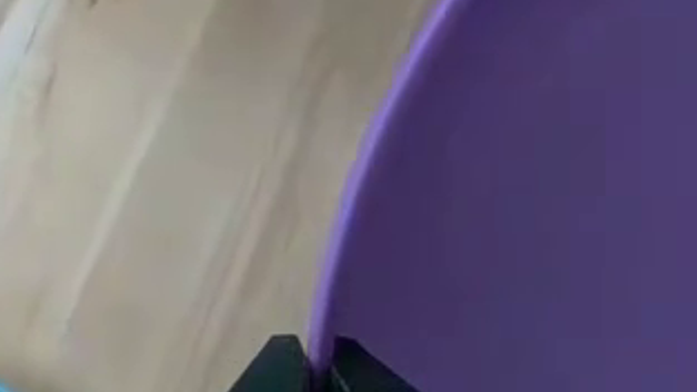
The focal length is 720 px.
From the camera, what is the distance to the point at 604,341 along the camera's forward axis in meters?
0.137

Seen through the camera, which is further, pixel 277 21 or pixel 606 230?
pixel 277 21

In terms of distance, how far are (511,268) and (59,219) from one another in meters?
0.245

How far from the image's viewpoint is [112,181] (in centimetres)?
31.9

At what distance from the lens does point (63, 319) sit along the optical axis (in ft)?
0.997

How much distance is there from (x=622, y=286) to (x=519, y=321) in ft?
0.076

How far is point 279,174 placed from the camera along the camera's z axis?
1.077ft

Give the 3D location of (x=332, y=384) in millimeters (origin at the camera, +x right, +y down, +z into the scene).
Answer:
(-2, 23, 88)

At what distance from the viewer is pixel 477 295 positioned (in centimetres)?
12.2

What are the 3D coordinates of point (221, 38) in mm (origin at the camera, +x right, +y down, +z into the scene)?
(-60, -73, 338)

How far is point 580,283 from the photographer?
0.133 metres

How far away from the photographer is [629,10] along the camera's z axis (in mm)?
124

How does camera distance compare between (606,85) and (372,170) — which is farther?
(606,85)

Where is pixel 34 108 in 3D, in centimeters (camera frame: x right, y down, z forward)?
(-14.6, -4.1, 32.2)

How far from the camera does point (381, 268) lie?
11.0cm

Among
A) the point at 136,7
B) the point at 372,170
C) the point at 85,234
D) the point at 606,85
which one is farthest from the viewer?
the point at 136,7

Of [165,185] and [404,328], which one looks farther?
[165,185]

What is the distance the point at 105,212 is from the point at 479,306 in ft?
0.768

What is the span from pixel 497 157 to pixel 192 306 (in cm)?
22.0

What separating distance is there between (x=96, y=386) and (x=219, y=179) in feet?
0.351

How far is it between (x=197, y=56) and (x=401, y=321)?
0.250 m

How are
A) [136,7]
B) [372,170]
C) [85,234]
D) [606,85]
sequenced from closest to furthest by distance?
[372,170] → [606,85] → [85,234] → [136,7]

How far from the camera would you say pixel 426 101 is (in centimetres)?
10.6
